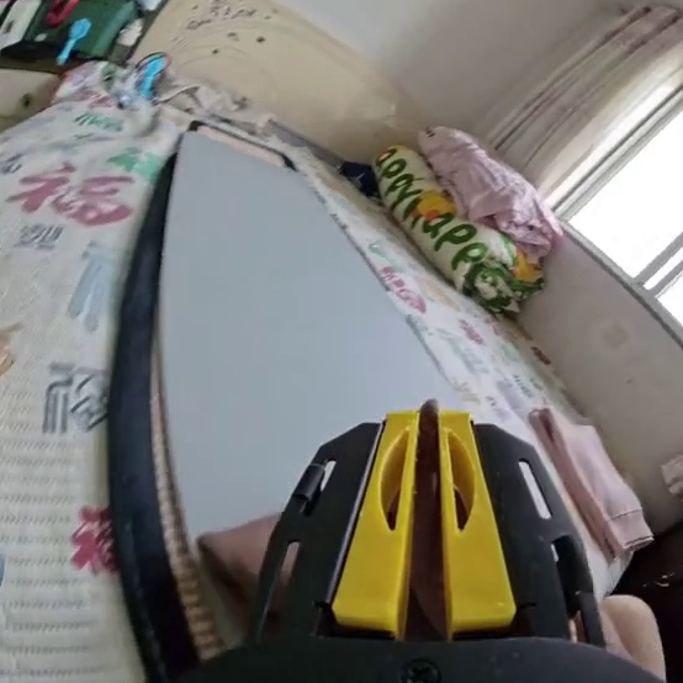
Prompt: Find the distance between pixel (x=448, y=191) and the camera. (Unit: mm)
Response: 1609 mm

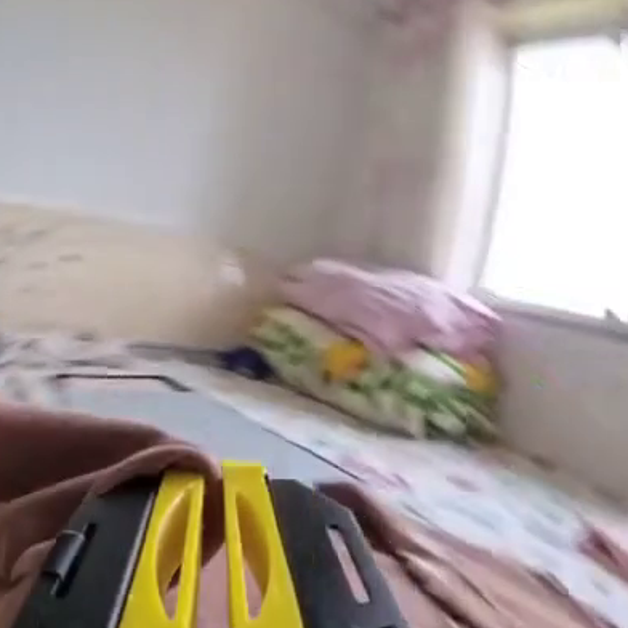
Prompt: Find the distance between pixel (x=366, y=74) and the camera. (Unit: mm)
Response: 3013 mm

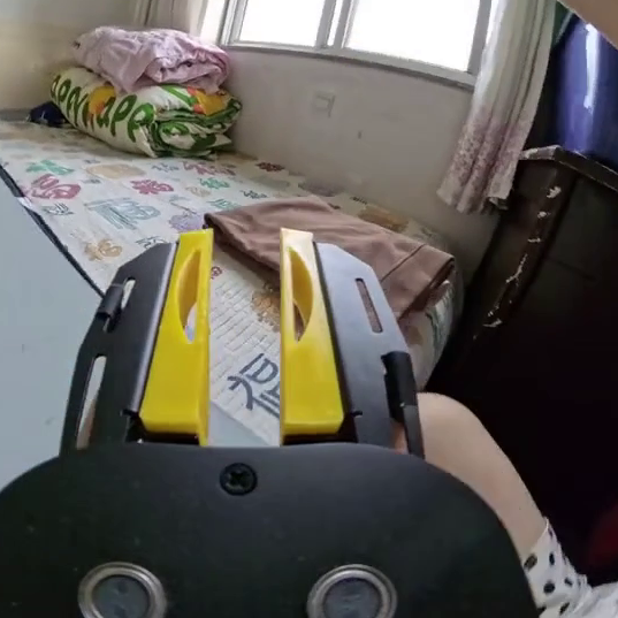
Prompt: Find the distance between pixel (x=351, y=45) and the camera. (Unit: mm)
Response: 1297 mm

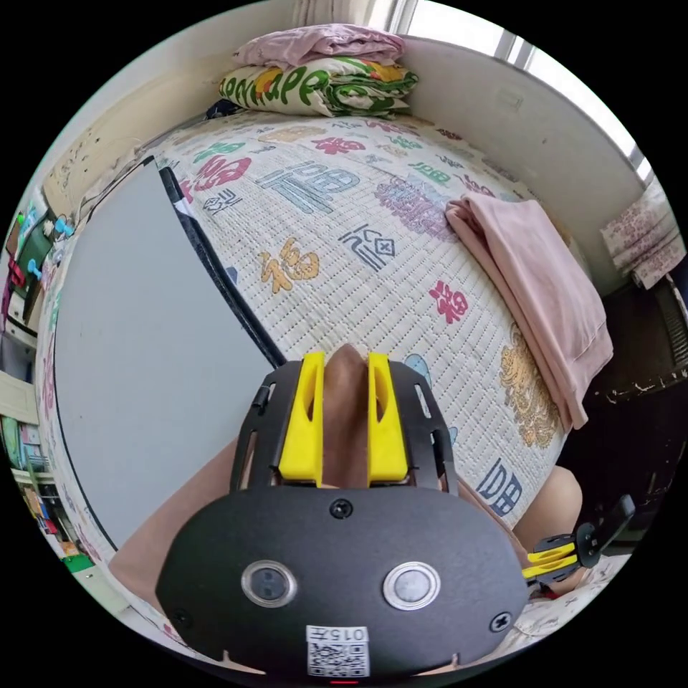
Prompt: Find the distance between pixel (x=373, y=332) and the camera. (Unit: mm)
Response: 214 mm

